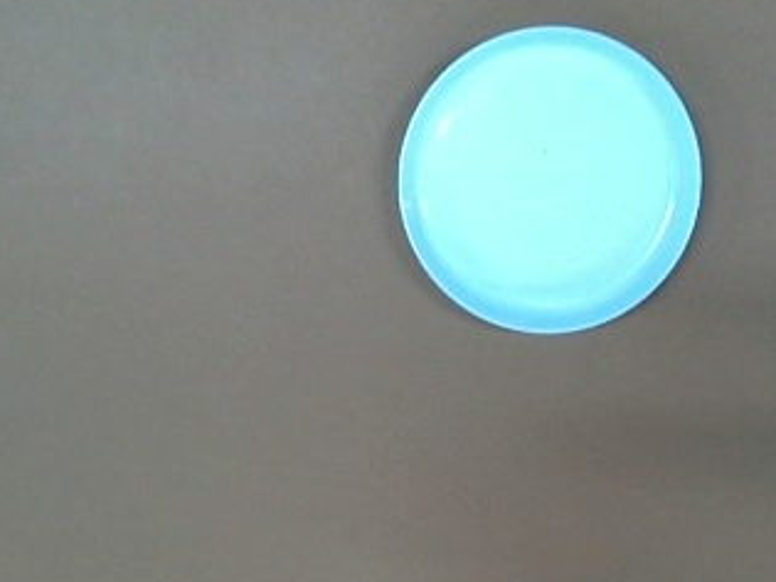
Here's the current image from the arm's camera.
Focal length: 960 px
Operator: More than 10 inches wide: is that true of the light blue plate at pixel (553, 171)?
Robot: No
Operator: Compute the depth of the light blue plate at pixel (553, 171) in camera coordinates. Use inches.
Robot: The light blue plate at pixel (553, 171) is at a depth of 24 inches.
